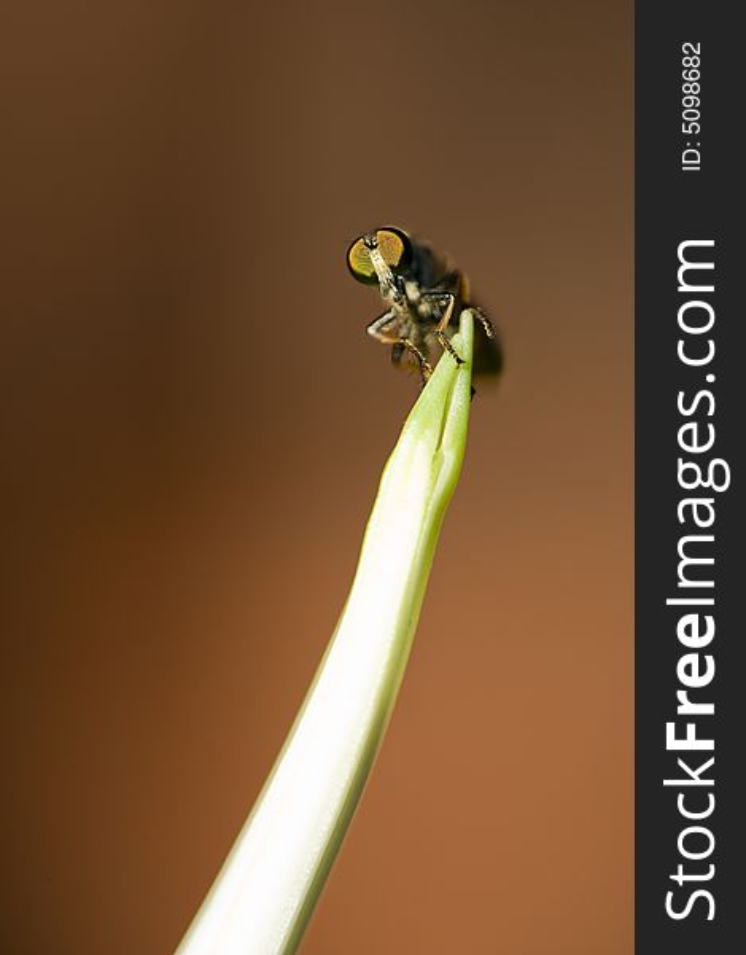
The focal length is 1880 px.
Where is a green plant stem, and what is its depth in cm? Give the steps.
Pixel: (345, 688)
Opposite edges: (245, 951), (470, 315)
Size in pixels = sqrt((470 - 245)**2 + (951 - 315)**2) = 675 px
Physical size ~ 2.8 cm
Depth = focal length * physical size / size in pixels = 1880 * 2.8 / 675 = 7.8 cm
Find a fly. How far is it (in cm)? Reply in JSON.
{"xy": [419, 303], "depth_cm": 9.7}
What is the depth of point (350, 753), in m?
0.08
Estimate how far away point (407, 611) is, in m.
0.08
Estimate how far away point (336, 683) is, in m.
0.08
